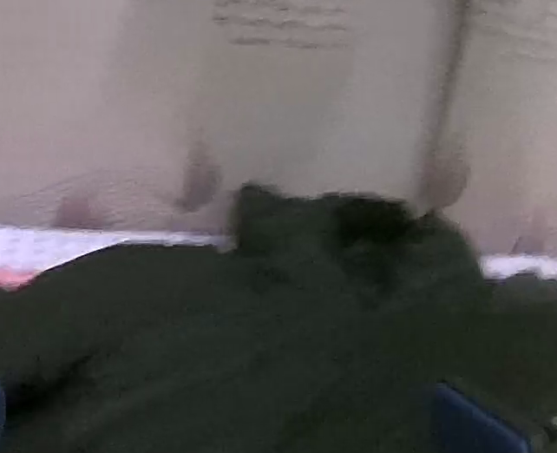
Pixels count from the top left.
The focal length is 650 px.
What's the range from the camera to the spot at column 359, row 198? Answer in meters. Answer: approx. 0.611 meters
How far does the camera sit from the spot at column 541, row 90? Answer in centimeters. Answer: approx. 62.9 centimeters
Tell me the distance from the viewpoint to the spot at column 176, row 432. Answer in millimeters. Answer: approx. 318 millimeters
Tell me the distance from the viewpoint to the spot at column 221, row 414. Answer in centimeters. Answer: approx. 34.3 centimeters
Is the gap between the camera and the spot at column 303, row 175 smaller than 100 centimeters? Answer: yep
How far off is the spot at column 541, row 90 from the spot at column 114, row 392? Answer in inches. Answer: approx. 20.5 inches
